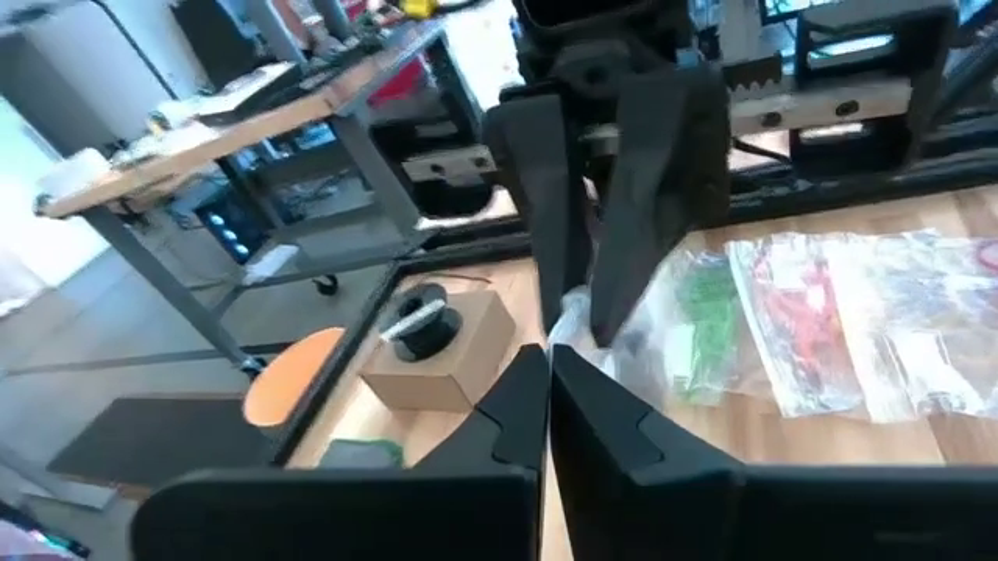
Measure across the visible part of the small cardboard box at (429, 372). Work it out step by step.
Physical span ≈ 14.4 cm
Opposite edges: (384, 404), (510, 317)
Span in pixels = sqrt((510 - 384)^2 + (404 - 317)^2) = 153 px
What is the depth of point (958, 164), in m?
0.41
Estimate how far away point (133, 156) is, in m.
1.50
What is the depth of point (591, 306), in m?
0.13
